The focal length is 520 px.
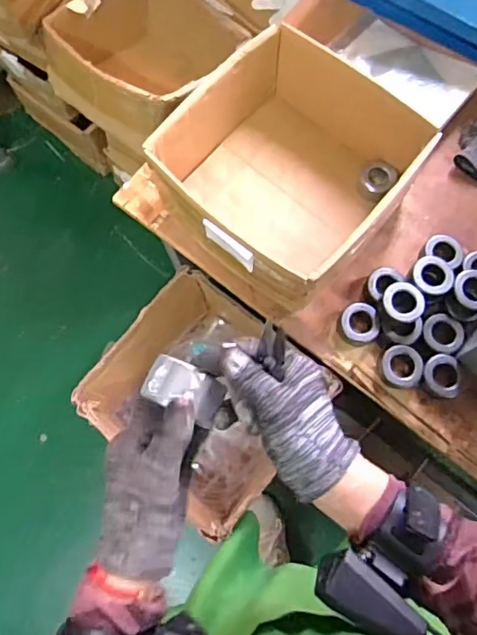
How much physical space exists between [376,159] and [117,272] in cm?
90.3

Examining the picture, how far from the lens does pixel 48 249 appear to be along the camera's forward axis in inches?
60.35

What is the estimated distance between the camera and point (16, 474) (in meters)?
1.46

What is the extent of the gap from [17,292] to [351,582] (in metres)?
1.36

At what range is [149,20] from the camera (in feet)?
3.70

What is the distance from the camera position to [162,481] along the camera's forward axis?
0.38m

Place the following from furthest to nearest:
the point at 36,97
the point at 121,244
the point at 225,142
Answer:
1. the point at 121,244
2. the point at 36,97
3. the point at 225,142

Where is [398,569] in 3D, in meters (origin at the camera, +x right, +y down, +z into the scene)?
(0.106, 0.164, 0.373)

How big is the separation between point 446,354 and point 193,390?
0.51m

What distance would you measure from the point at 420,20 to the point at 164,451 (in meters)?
0.92

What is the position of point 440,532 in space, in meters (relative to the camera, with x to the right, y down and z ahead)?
(0.131, 0.137, 0.365)

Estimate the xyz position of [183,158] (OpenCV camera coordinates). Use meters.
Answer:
(-0.091, -0.260, 0.819)

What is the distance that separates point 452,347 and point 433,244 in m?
0.16

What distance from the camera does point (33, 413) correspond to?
4.855 ft

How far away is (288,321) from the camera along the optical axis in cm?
84.3

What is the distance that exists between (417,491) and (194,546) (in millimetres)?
470

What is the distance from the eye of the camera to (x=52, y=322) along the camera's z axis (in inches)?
58.94

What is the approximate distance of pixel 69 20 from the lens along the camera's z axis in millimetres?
1000

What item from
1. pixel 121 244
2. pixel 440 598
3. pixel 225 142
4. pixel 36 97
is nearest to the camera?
pixel 440 598

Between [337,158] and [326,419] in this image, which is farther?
[337,158]

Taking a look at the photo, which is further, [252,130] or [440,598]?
[252,130]

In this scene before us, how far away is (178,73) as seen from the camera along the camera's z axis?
1.23 m

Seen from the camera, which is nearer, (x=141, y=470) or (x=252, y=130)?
(x=141, y=470)
